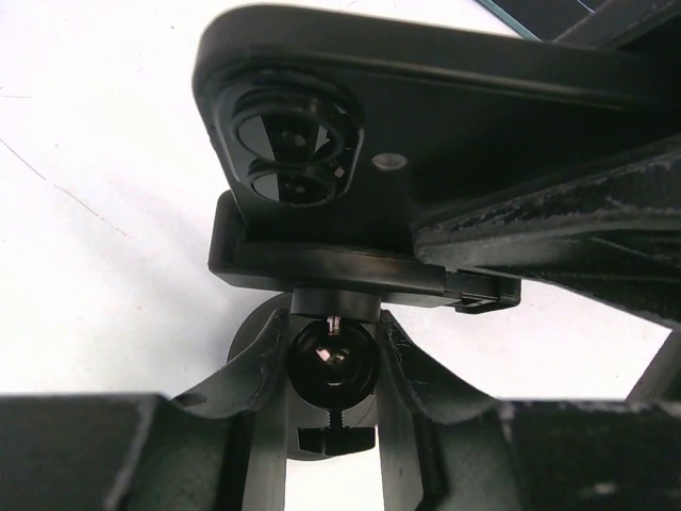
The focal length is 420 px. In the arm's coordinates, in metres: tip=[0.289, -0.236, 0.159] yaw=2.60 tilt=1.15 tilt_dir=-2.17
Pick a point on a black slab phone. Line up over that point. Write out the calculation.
Black slab phone: at (448, 117)
Where the gripper would land: (338, 308)
Error right in the image ≈ 0.005 m
Error up in the image ≈ 0.013 m
Image right, in the arm's axes = (cos(yaw), sin(yaw)) = (cos(2.60), sin(2.60)) = (-0.857, 0.516)
Image up, in the arm's axes = (-sin(yaw), cos(yaw)) = (-0.516, -0.857)
Move = error right × image right + error up × image up = 0.005 × (-0.857, 0.516) + 0.013 × (-0.516, -0.857) = (-0.011, -0.009) m
New position = tip + move = (0.289, -0.236) + (-0.011, -0.009) = (0.278, -0.245) m
Length of the move = √((-0.011)² + (-0.009)²) = 0.014 m
Lined up before moving (within 0.02 m)? 0.014 < 0.02, so yes
